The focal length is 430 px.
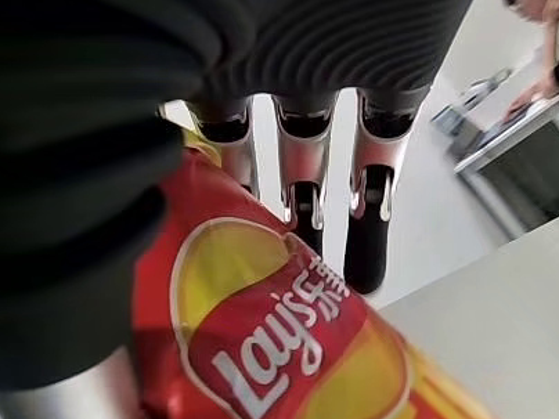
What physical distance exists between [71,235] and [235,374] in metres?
0.041

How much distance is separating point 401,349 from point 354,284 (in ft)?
0.237

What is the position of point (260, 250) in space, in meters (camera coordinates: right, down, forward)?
(-0.004, 0.009, 0.095)

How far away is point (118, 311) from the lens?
62 millimetres

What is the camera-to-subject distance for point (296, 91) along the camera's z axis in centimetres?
9.5

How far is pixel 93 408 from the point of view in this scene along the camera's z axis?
6.5cm

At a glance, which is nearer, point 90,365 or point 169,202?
point 90,365

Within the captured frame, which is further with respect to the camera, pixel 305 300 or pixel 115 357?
pixel 305 300

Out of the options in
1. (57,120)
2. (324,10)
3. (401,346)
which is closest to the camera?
(57,120)

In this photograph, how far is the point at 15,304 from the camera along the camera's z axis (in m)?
0.052

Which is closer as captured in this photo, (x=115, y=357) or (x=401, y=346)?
(x=115, y=357)

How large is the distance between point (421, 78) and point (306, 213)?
0.077 m

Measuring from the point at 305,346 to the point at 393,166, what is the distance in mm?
81

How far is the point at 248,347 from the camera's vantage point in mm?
82

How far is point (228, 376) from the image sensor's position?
0.079 m

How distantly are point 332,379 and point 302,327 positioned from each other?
1.2 centimetres

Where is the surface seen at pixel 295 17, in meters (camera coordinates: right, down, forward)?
(0.003, -0.029, 0.073)

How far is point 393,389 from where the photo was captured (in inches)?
3.50

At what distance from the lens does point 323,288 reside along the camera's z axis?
0.097 m

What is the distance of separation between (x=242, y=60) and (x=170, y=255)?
3.8 cm

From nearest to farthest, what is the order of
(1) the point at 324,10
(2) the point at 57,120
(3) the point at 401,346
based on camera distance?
1. (2) the point at 57,120
2. (1) the point at 324,10
3. (3) the point at 401,346

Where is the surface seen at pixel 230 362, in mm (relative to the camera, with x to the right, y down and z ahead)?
(-9, 29, 80)

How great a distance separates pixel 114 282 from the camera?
59 millimetres
